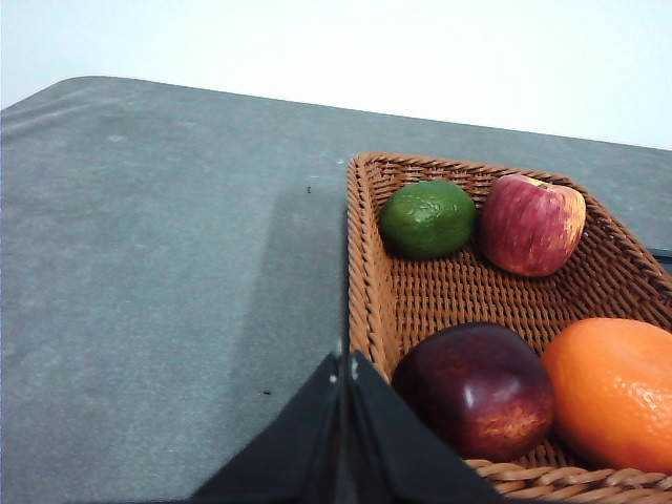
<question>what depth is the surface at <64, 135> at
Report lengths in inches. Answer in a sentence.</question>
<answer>The z-distance from the camera to the surface at <64, 135> is 19.7 in.</answer>
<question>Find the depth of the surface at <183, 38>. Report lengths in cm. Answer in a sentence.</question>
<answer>The surface at <183, 38> has a depth from the camera of 66.1 cm.</answer>
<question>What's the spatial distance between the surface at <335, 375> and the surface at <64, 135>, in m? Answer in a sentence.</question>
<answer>A straight line from the surface at <335, 375> to the surface at <64, 135> would be 0.510 m long.</answer>
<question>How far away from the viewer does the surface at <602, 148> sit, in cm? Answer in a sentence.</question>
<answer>From where the picture was taken, the surface at <602, 148> is about 71.9 cm away.</answer>
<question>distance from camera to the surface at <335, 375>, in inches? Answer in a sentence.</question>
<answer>The depth of the surface at <335, 375> is 4.4 in.</answer>
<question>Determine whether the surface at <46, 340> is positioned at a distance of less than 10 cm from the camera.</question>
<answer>no</answer>
